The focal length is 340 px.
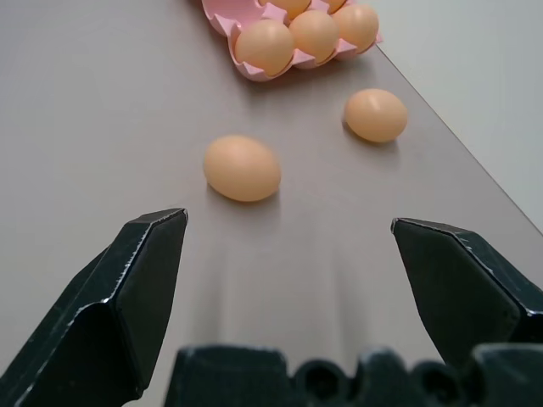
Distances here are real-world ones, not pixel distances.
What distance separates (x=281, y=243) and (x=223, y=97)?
13.5 cm

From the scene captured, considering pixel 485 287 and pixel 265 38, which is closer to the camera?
pixel 485 287

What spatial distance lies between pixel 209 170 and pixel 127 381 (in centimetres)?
14.5

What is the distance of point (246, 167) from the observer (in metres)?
0.194

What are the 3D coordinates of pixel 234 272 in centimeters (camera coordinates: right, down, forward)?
(-1.9, 4.1, 19.8)

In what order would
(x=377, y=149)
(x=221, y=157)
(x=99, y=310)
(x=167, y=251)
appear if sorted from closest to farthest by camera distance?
(x=99, y=310) < (x=167, y=251) < (x=221, y=157) < (x=377, y=149)

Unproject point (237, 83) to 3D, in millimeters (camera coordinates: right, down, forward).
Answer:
(-25, -102, 285)

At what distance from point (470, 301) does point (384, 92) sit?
21.9cm

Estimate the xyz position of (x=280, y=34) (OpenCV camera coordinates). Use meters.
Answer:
(0.010, -0.124, 0.245)

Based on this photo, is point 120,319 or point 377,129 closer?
point 120,319

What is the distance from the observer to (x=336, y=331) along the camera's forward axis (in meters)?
0.189

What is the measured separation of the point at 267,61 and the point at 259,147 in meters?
0.085

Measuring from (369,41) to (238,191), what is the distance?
194 millimetres

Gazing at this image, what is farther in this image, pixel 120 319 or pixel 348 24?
pixel 348 24

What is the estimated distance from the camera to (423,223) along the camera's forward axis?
92mm

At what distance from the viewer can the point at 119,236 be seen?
71 millimetres

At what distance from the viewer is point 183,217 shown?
0.102m

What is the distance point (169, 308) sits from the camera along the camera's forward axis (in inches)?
3.30

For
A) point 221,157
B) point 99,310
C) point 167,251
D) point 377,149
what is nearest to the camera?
point 99,310

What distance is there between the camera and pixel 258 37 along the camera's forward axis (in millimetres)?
244

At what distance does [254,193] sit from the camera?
198 mm

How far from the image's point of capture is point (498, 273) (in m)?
0.064

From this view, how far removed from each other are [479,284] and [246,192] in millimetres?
144
